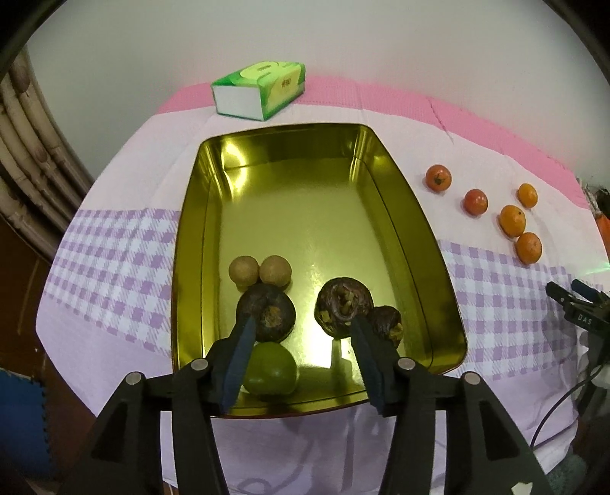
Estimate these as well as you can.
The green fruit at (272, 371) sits 0.123 metres from the camera.
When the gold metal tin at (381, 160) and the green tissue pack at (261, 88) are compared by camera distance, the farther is the green tissue pack.
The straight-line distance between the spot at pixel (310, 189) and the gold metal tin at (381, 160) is 0.076 metres.
